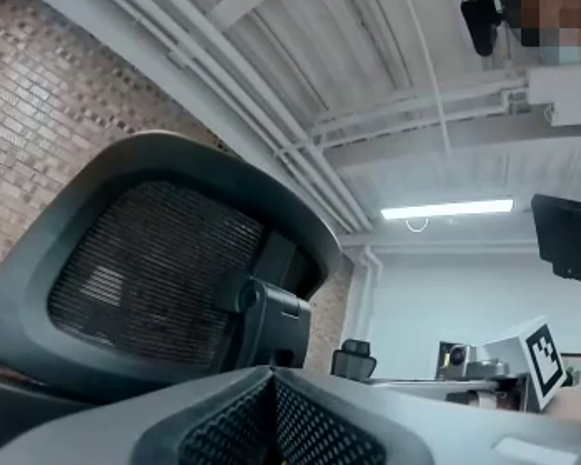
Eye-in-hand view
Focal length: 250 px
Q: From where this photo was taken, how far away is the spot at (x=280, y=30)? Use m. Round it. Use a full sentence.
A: The camera sees the spot at (x=280, y=30) at a depth of 1.5 meters.
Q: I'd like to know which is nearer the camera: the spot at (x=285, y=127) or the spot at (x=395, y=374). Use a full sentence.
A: Checking the spot at (x=285, y=127) against the spot at (x=395, y=374), the one with less depth is the spot at (x=285, y=127).
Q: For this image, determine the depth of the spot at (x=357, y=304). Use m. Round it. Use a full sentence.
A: The photo places the spot at (x=357, y=304) at a depth of 3.5 meters.
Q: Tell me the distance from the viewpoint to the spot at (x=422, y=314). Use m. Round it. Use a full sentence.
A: The spot at (x=422, y=314) sits 2.8 meters from the camera.
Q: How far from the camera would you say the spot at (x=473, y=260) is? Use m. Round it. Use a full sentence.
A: The range from the camera to the spot at (x=473, y=260) is 2.7 meters.
